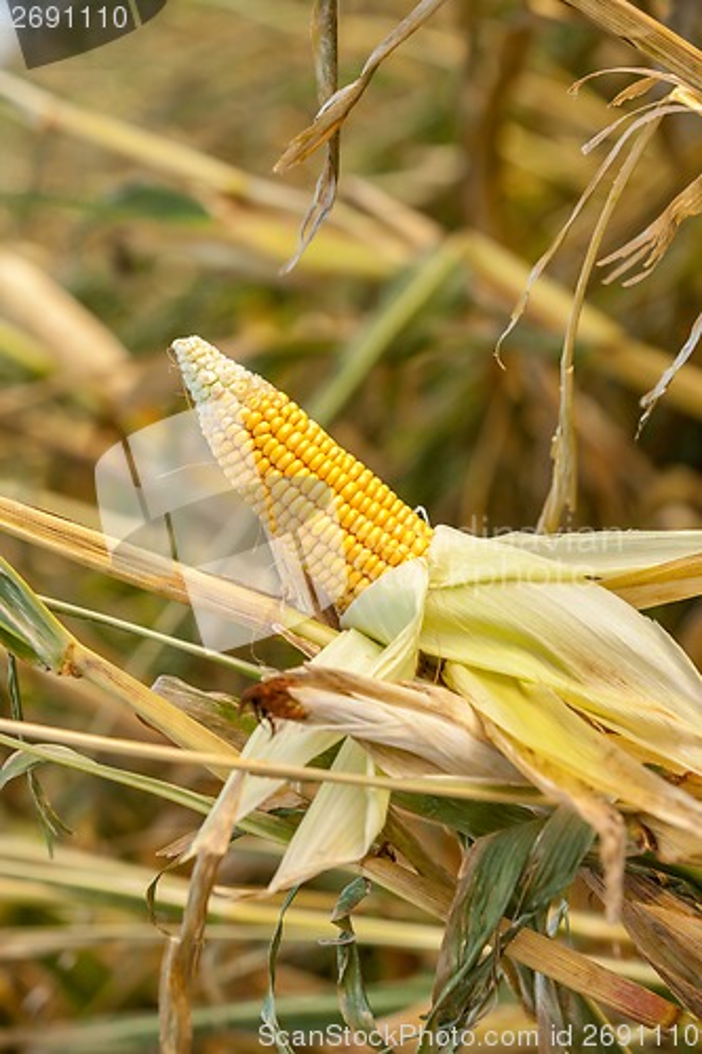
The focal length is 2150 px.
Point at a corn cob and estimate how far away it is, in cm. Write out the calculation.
Location: (298, 477)
Edges: (173, 344), (386, 570)
Span in pixels = √((386 − 173)² + (570 − 344)²) = 311 px
Physical span ≈ 11.9 cm
Distance from the camera = focal length × physical span ÷ span in pixels = 2150 × 11.9 ÷ 311 = 82.3 cm
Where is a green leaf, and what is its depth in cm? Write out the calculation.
Location: (477, 928)
Edges: (431, 1048), (513, 827)
Span in pixels = √((513 − 431)² + (1048 − 827)²) = 236 px
Physical span ≈ 8.8 cm
Distance from the camera = focal length × physical span ÷ span in pixels = 2150 × 8.8 ÷ 236 = 80.2 cm
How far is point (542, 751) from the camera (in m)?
0.778
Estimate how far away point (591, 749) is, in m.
0.785
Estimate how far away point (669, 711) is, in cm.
81.7
